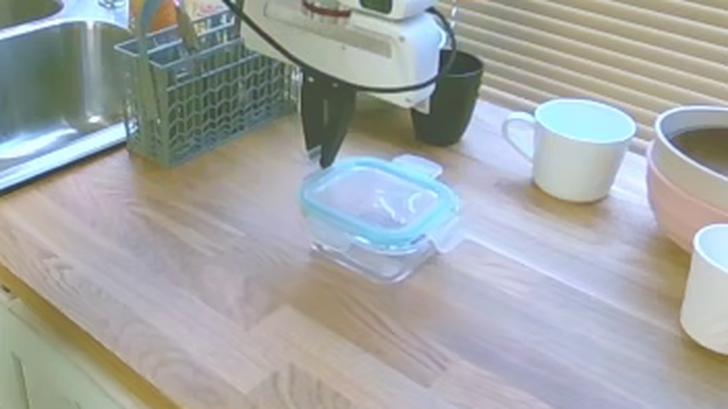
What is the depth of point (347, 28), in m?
0.700
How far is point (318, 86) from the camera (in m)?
0.754
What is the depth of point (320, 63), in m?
0.732
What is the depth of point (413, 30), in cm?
65.1
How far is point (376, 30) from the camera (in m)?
0.675
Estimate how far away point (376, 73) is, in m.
0.693
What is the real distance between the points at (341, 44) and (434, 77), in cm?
8.7
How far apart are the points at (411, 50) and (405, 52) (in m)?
0.006
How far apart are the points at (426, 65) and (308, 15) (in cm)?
12.2
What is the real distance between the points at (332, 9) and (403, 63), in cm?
7.9
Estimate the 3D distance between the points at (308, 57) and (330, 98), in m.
0.044
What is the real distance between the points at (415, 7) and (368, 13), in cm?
4.1
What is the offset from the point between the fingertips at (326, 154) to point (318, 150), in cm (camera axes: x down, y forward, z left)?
-0.4, -1.0, 0.9
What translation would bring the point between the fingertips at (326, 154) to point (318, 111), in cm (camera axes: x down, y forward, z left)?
-4.1, -3.0, 1.0
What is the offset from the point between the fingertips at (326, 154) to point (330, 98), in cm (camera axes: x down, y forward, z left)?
-5.2, -4.7, 0.0
